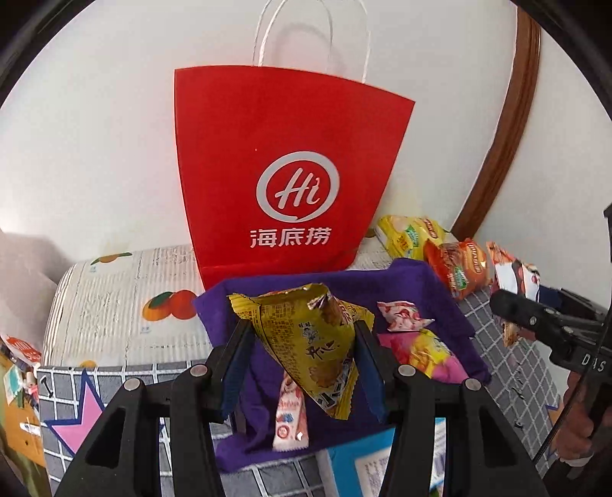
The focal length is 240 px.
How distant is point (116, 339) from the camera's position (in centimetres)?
22.0

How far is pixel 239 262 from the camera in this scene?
0.281 meters

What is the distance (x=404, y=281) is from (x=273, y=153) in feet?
0.896

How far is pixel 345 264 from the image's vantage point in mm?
347

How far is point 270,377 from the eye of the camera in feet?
0.763

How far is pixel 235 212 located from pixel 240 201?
0.014m

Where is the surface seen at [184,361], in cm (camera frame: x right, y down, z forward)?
(-13.3, 10.9, 22.9)

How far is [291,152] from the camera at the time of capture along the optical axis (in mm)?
189

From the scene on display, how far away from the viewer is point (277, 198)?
0.224 m

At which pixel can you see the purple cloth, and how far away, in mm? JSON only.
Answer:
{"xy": [417, 283], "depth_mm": 343}

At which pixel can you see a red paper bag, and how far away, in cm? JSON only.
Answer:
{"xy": [279, 172], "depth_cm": 20.2}

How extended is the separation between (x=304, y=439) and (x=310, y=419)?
0.051 m

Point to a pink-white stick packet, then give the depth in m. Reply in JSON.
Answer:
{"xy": [291, 417], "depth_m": 0.178}

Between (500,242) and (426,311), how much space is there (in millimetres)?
431

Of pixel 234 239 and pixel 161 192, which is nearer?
pixel 234 239

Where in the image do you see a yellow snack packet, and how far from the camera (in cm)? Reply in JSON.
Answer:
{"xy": [310, 344], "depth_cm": 10.1}

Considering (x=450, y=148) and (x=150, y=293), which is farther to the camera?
(x=450, y=148)

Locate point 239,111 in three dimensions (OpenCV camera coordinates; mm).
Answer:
(-48, -119, 148)

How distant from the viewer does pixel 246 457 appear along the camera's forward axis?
14.6 cm

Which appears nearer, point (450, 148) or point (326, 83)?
point (326, 83)

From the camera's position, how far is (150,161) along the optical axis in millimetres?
246
